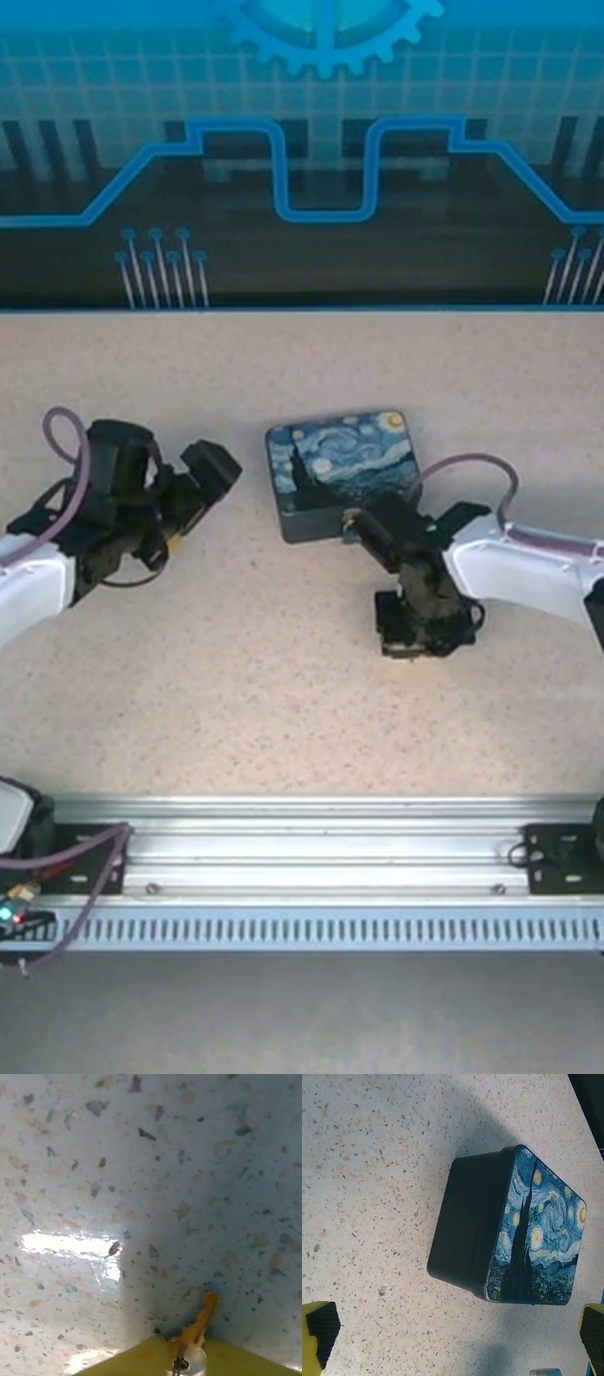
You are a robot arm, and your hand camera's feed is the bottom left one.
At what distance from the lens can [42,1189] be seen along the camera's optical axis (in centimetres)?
7.9

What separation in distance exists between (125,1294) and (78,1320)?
0.018 meters

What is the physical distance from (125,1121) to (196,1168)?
0.019 metres

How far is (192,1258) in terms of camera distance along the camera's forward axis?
8.0 centimetres

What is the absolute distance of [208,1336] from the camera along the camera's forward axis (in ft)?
0.289

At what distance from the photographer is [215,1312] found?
85mm

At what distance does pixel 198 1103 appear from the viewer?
0.216 ft

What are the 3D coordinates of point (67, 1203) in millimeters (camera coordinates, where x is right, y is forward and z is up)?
(-20, 80, 5)

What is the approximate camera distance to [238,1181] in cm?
7.0

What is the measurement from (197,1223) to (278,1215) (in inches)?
0.75

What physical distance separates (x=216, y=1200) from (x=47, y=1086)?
44 millimetres

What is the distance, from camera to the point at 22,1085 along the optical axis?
70 millimetres

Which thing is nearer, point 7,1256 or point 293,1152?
point 293,1152

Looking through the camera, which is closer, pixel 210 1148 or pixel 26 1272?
pixel 210 1148

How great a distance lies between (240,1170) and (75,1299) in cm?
5.7

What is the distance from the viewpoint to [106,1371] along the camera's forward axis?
0.232 feet

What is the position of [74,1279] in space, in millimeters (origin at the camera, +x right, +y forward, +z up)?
(-21, 88, -15)

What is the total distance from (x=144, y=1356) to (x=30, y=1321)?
3.9 cm

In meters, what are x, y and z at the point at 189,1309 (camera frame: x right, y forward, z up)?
(0.011, 0.086, -0.024)

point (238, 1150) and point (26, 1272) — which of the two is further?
point (26, 1272)

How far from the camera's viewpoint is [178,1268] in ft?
0.267
